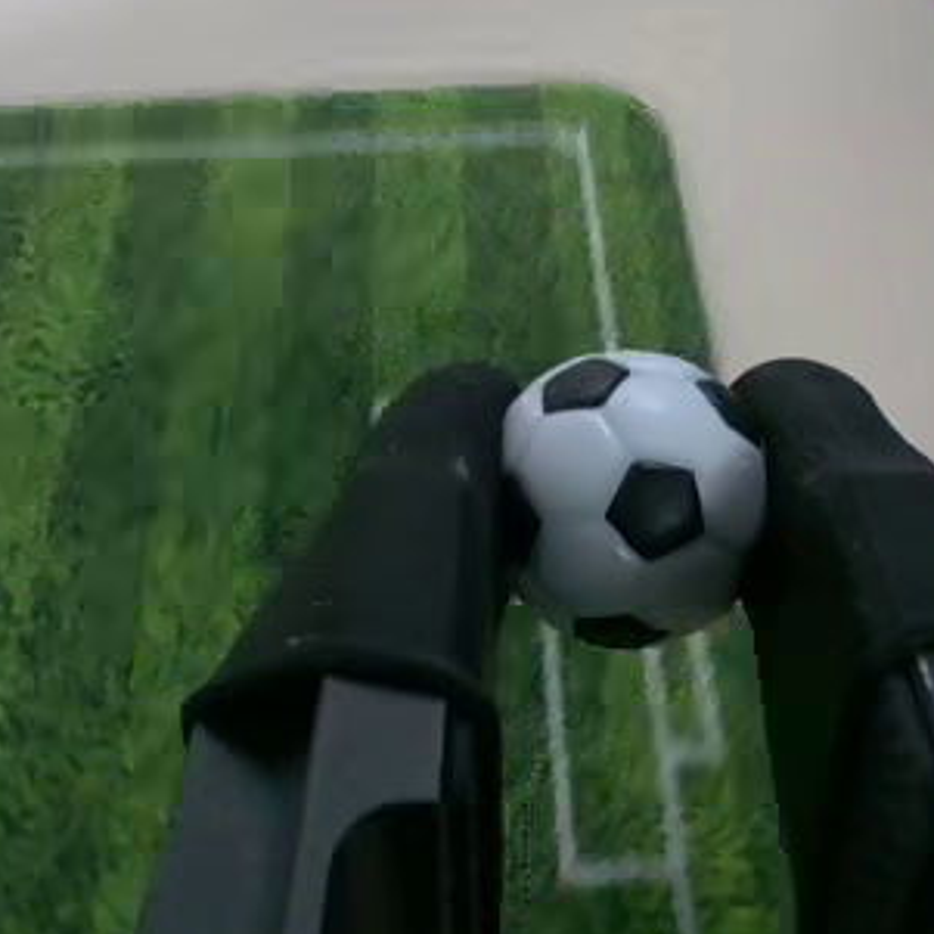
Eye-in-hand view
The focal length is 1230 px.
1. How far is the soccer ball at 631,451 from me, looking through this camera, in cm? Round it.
9 cm
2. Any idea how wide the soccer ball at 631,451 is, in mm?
17 mm
